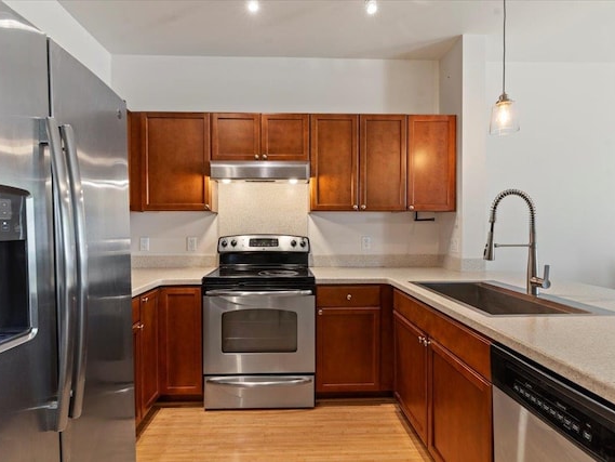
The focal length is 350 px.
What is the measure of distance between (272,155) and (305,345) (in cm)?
142

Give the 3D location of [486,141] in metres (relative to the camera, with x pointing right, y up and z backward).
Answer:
(1.52, 0.76, -3.04)

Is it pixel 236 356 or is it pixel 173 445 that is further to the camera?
pixel 236 356

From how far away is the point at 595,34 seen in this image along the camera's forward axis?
8.79 feet

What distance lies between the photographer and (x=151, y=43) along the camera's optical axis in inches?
106

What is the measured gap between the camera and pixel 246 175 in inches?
101

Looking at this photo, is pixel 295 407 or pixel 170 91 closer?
pixel 295 407

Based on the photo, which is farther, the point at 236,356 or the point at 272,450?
the point at 236,356

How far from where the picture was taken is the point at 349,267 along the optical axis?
304 cm

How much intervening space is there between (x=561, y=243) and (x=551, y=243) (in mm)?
88

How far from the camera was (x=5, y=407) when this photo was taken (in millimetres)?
764

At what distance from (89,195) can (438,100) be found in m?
2.90

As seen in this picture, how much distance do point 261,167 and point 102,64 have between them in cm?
153

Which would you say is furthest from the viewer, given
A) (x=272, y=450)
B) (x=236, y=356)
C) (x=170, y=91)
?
(x=170, y=91)

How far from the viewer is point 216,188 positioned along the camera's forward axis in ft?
9.52

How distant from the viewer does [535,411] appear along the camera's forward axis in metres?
1.05

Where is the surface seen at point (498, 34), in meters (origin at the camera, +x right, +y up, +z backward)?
(1.43, 1.47, -2.68)

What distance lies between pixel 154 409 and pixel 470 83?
10.9 feet

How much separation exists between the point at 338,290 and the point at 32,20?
2.45 metres

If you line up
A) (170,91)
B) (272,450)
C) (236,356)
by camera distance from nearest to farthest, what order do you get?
(272,450) < (236,356) < (170,91)

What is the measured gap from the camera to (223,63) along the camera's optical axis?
2.95 meters

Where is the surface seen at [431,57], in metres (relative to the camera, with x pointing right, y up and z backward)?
(1.06, 1.47, -3.04)

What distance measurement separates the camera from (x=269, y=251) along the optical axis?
2.92 meters
